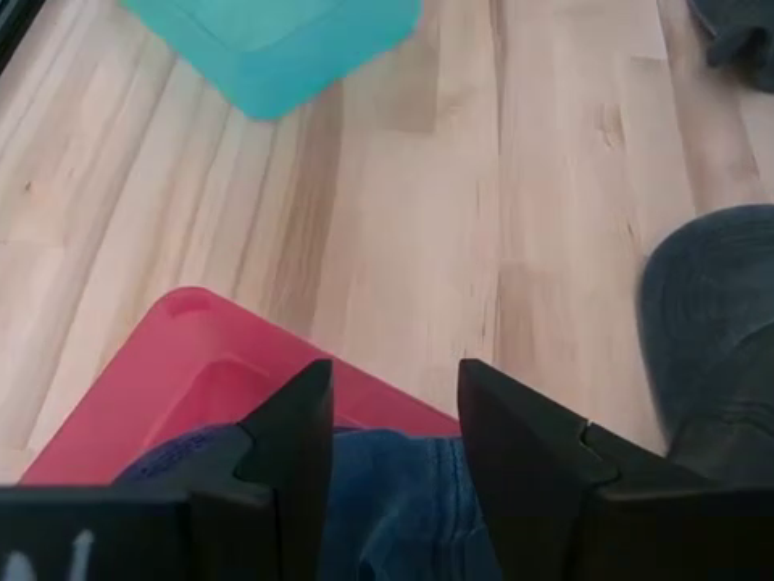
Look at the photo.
I want to know the distance between the gripper fingertips and the blue denim cap at 394,501.
A) 3.6 centimeters B) 6.4 centimeters C) 2.0 centimeters D) 11.4 centimeters
B
